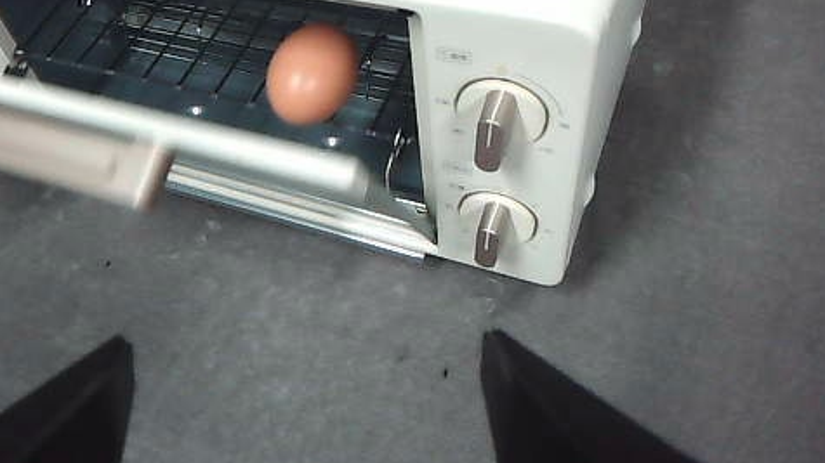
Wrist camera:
Prompt: Can you estimate how wide the egg actually is? Report lengths in meters.
Response: Around 0.054 m across.

